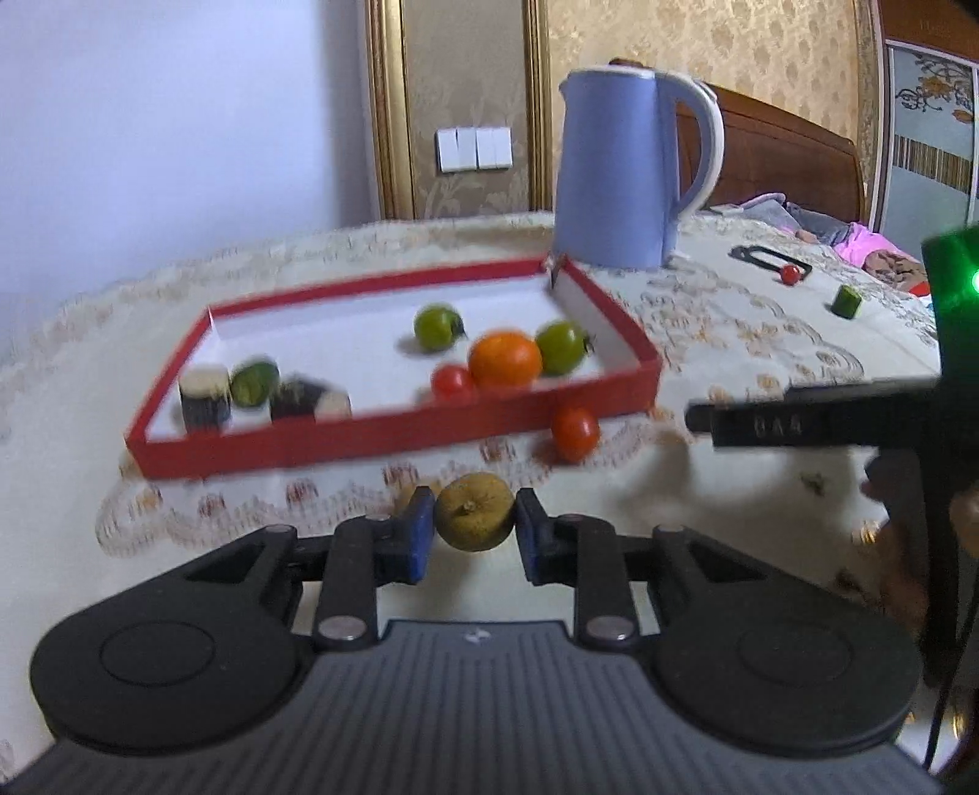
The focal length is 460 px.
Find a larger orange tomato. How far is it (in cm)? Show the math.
Position in the image: (501, 357)
Edges: (468, 360), (541, 357)
Size in pixels = sqrt((541 - 468)^2 + (360 - 357)^2) = 73 px
Real size: about 4.4 cm
Distance = focal length * real size / size in pixels = 460 * 4.4 / 73 = 27.7 cm
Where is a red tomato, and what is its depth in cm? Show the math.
Position in the image: (576, 432)
Edges: (569, 407), (583, 459)
Size in pixels = sqrt((583 - 569)^2 + (459 - 407)^2) = 54 px
Real size: about 2.7 cm
Distance = focal length * real size / size in pixels = 460 * 2.7 / 54 = 23.0 cm
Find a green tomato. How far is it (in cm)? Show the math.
Position in the image: (436, 324)
Edges: (414, 333), (461, 321)
Size in pixels = sqrt((461 - 414)^2 + (333 - 321)^2) = 49 px
Real size: about 3.4 cm
Distance = focal length * real size / size in pixels = 460 * 3.4 / 49 = 31.9 cm
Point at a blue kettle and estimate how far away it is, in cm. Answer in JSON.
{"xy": [620, 205], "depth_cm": 44.9}
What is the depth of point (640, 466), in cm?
22.7
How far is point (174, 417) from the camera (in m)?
0.259
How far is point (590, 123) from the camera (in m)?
0.422
